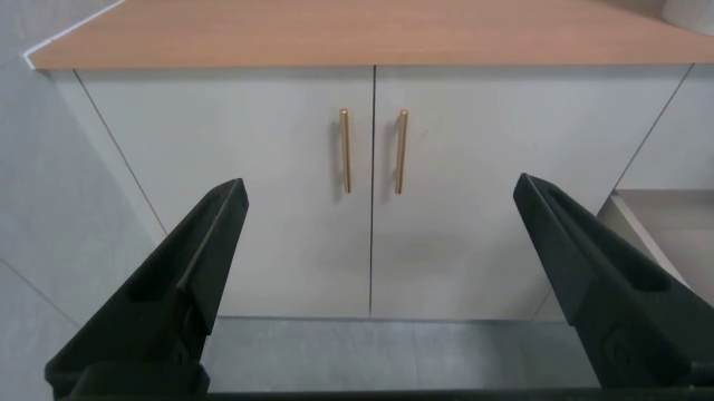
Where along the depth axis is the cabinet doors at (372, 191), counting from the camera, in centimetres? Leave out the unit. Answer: 59.3
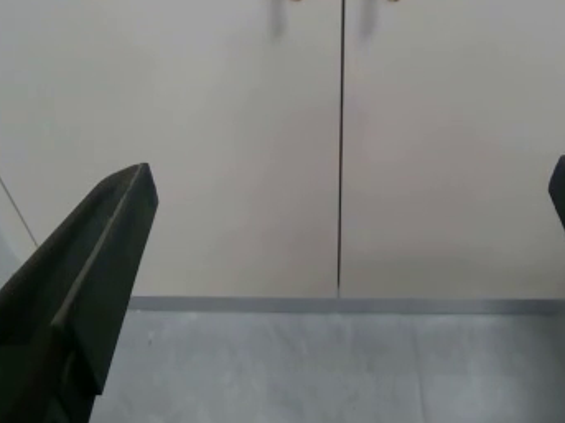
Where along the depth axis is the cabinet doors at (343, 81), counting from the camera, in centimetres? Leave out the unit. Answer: 51.0
